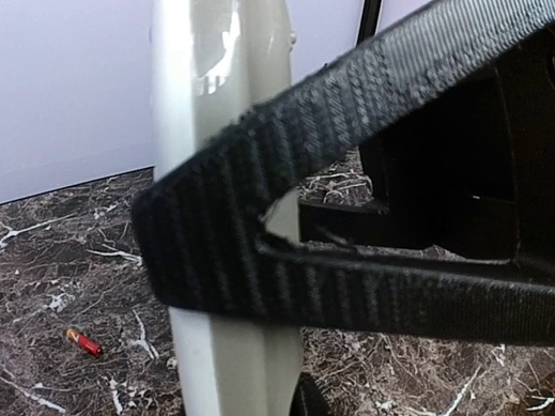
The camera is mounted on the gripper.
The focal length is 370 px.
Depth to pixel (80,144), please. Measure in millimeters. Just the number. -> 556
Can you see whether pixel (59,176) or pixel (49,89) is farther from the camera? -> pixel (59,176)
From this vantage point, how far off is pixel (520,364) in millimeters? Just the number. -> 386
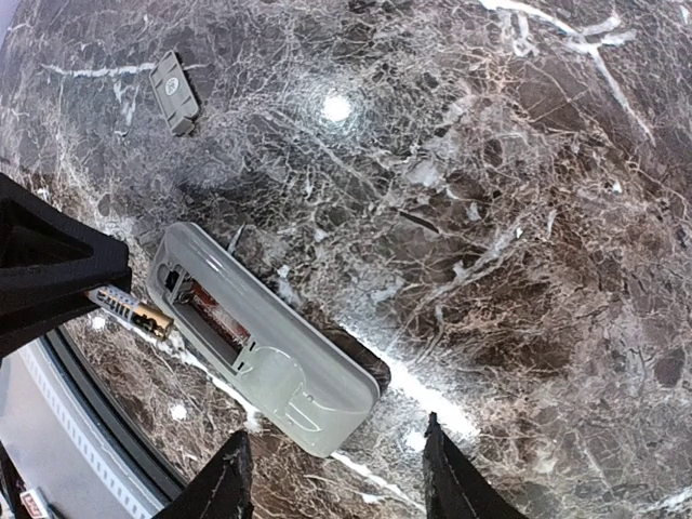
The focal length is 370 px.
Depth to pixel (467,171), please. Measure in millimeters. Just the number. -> 134
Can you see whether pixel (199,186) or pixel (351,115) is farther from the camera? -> pixel (199,186)
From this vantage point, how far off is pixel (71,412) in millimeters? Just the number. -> 270
